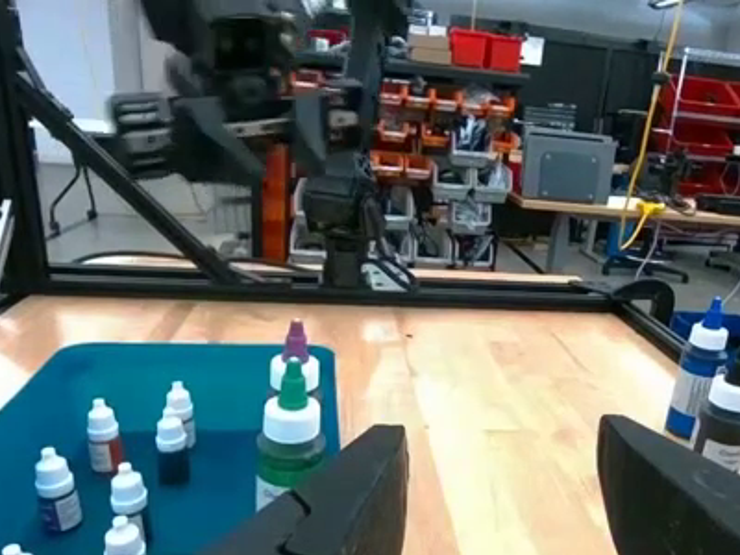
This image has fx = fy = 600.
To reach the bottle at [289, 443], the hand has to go left.
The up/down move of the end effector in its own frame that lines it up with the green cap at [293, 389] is 7.2 cm down.
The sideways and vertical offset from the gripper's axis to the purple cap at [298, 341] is 9.4 cm left and 6.6 cm down.
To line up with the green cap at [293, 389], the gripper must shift left.
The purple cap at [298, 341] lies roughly 24.8 cm from the fingertips.
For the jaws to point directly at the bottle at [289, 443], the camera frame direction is down.
